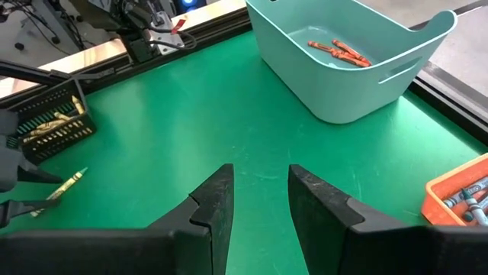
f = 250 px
lateral offset of the yellow crayon located at <78, 175> from the gripper fingers? (Unit: centimetres) 25.9 centimetres to the left
lateral offset of the small blue-grey plastic bin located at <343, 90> from the gripper fingers? (Unit: centimetres) 10.9 centimetres to the right
How far forward of the tool tip is the small blue-grey plastic bin, along the tool axis? (Unit: centimetres) Roughly 19.6 centimetres
From the gripper's perspective, how far above or below its aim is the small blue-grey plastic bin? (Unit: centimetres) 0.3 centimetres up
Given the gripper's current pointing direction, how far ahead of the fingertips is the yellow crayon located at <78, 175>? (Unit: centimetres) Roughly 23.4 centimetres
